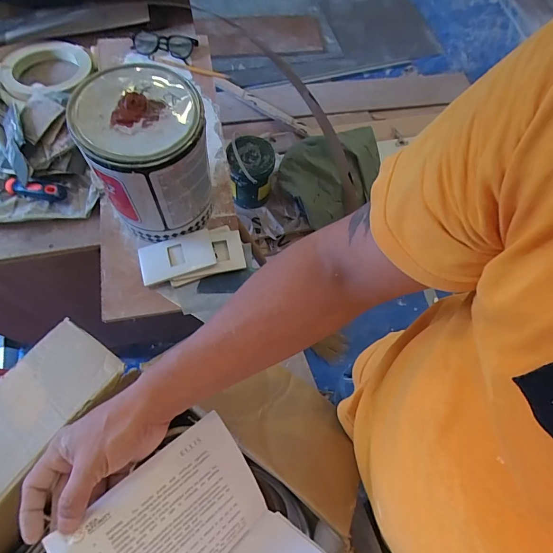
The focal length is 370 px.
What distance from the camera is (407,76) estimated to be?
6.761ft

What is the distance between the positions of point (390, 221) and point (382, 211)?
0.016m

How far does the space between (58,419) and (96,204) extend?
347 mm

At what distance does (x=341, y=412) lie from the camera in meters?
0.551

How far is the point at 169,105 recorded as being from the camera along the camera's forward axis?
468mm

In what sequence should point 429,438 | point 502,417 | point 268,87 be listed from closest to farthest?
point 502,417 < point 429,438 < point 268,87

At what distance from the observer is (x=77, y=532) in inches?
13.62

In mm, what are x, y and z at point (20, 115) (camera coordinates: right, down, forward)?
(-417, -262, 610)

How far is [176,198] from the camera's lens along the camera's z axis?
519 millimetres

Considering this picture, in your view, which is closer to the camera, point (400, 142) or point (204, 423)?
point (204, 423)

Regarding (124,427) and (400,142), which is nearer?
(124,427)

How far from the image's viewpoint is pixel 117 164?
0.437m

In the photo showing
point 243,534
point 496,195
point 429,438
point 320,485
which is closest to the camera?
point 496,195

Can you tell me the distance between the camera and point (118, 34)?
76.8 centimetres

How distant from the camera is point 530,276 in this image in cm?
17.9

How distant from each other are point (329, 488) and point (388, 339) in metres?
0.209

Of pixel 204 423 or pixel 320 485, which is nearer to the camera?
pixel 204 423

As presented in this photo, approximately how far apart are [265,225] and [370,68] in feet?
4.048

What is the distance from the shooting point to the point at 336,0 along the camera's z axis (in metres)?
2.096

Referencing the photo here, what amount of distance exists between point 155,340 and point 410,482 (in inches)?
44.55

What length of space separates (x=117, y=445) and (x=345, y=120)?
5.757 feet

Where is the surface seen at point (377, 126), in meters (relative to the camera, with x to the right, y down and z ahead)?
(0.485, -0.723, 1.803)

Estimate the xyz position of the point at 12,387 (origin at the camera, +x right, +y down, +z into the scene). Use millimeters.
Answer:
(-374, 157, 530)
